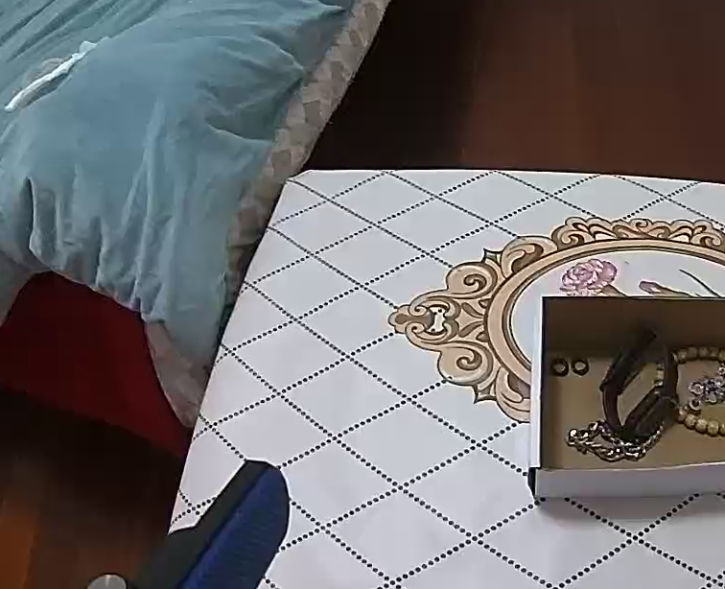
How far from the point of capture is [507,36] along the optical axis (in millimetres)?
1454

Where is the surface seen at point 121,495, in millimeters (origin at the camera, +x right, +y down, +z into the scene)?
(-440, 337, 931)

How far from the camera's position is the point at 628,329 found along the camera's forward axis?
38.6 centimetres

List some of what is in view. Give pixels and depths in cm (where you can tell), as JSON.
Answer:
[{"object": "silver chain", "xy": [601, 441]}, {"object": "small open cardboard box", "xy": [673, 478], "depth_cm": 30.4}, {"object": "blue duvet", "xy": [88, 65], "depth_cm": 50.8}, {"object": "dark strap", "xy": [635, 382]}]

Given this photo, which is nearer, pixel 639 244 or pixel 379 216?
pixel 639 244

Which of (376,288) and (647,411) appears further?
(376,288)

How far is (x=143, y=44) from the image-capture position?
0.53 m

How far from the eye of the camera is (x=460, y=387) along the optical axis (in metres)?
0.43

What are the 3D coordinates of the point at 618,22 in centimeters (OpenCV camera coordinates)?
(67.7, -77.9, 141.6)

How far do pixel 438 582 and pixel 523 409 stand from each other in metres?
0.14

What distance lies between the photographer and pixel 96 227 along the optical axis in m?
0.46

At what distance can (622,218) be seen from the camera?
18.94 inches

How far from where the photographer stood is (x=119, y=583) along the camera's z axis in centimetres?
8.0

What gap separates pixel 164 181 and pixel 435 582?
37.2cm

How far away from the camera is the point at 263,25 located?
59.7 cm

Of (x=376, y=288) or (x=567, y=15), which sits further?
(x=567, y=15)

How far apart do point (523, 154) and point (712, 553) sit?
3.246 ft

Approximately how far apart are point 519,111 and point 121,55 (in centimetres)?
97.0
